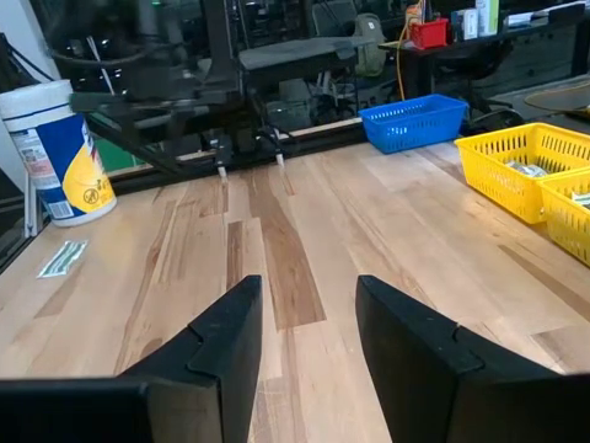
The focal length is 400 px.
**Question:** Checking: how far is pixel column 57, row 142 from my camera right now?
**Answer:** I'd estimate 56.7 centimeters.

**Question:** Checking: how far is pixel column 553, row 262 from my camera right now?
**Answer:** I'd estimate 35.6 centimeters.

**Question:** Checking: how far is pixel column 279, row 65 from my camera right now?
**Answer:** I'd estimate 107.3 centimeters.

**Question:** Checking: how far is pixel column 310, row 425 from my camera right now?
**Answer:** I'd estimate 25.3 centimeters.

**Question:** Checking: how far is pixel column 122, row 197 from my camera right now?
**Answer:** I'd estimate 71.6 centimeters.

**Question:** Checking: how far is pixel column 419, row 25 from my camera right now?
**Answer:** I'd estimate 244.4 centimeters.

